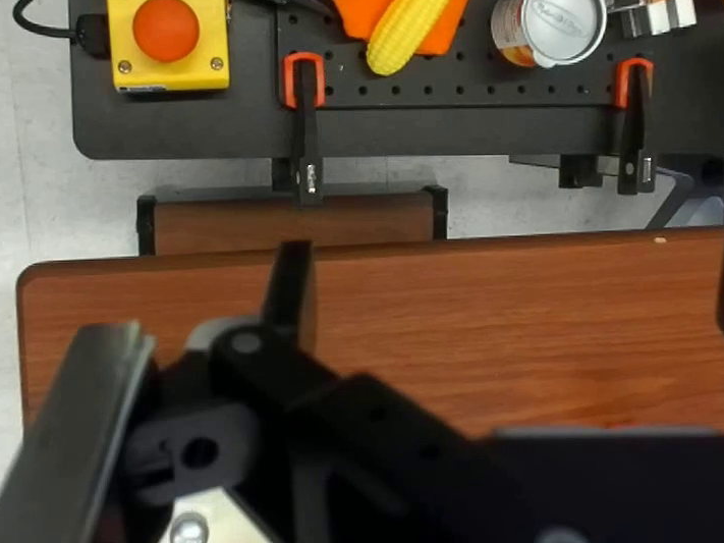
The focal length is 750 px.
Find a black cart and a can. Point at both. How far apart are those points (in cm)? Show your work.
Black cart: pixel (449, 134), depth ≈ 58.9 cm
Can: pixel (550, 16), depth ≈ 52.9 cm
Gap across the image ≈ 10.4 cm
Depth gap = 58.9 − 52.9 = 6.0 cm
Total distance = √(gap across the image² + depth gap²) = √(10.4² + 6.0²) = 12.0 cm
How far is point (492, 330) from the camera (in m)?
0.61
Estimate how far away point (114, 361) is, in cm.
10.4
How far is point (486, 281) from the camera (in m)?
0.61
